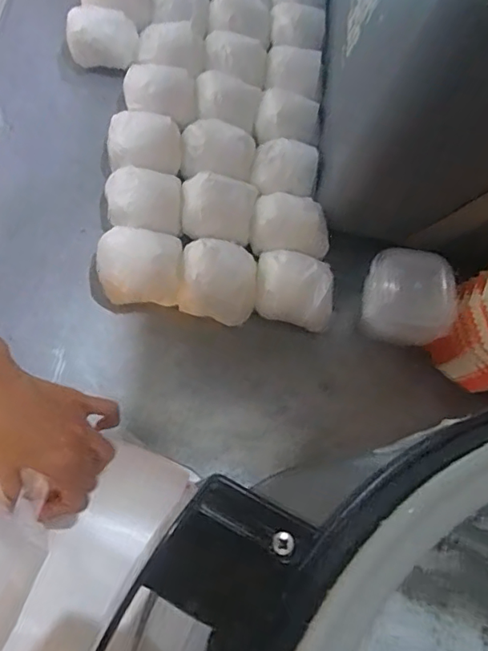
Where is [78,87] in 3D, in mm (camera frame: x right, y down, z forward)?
(-201, -289, 606)

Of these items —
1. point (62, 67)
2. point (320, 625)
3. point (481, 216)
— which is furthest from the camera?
point (62, 67)

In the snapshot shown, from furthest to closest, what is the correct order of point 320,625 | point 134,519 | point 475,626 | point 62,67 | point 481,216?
point 62,67 → point 481,216 → point 134,519 → point 475,626 → point 320,625

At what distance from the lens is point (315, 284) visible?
54.2 centimetres

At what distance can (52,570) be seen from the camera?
43.2 centimetres

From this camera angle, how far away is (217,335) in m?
0.55

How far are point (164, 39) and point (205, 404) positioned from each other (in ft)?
1.44

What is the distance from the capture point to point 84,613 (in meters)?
0.43

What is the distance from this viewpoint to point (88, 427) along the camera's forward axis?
1.387ft

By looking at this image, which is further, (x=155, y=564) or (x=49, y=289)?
(x=49, y=289)

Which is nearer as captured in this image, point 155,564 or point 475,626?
point 155,564

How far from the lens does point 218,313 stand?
1.758ft

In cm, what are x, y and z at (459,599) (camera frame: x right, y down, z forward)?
(15.4, 19.5, 40.6)

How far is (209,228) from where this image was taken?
552 millimetres

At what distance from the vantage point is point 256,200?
576 mm

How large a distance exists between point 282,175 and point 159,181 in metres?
0.14

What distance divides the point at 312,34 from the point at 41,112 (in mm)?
371

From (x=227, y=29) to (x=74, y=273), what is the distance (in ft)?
1.24

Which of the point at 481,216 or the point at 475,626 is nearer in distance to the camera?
the point at 475,626

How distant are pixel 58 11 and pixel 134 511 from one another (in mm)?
596

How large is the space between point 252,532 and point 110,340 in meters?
0.38

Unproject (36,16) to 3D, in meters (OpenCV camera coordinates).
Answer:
(-0.264, -0.393, 0.626)

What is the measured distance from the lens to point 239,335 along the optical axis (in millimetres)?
550
